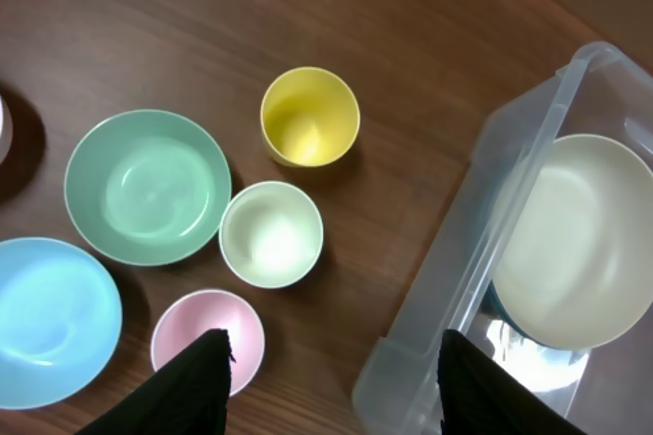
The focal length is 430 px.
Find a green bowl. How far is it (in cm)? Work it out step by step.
Pixel: (147, 182)
Edge pixels: (117, 258), (176, 114)
Apparent size = sqrt((176 - 117)^2 + (258 - 114)^2) = 156 px
Real size ≈ 12.2 cm
Depth = focal length * real size / apparent size = 430 * 12.2 / 156 = 33.6 cm
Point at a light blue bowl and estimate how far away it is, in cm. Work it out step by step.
Pixel: (24, 320)
Edge pixels: (23, 239), (23, 407)
Apparent size = 407 - 239 = 168 px
Real size ≈ 12.0 cm
Depth = focal length * real size / apparent size = 430 * 12.0 / 168 = 30.7 cm
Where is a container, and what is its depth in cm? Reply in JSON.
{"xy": [651, 384], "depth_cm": 42.5}
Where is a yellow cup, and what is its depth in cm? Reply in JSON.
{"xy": [308, 107], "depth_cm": 38.9}
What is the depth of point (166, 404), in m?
0.063
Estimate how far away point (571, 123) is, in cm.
40.8
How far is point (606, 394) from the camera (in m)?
0.471
